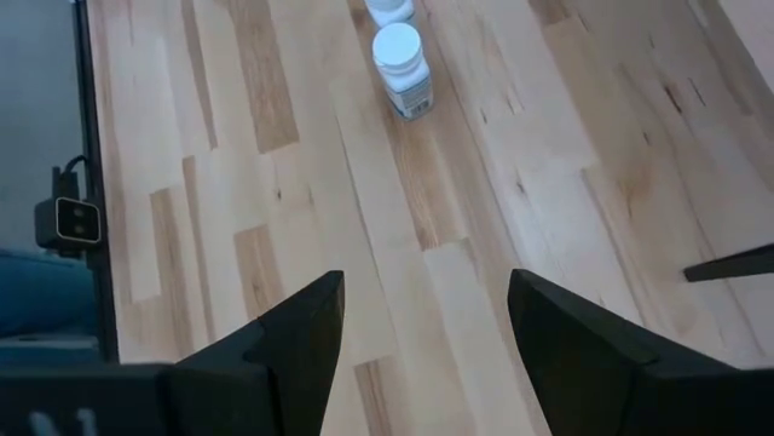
> By how much, and which way, is the small white-capped bottle located at (399, 56) off to the side of the gripper? [millimetres] Number only. Count left as positive.
3
> Distance the end effector must still advance to come level with the small white-capped bottle located at (399, 56)? [millimetres] Number only.
248
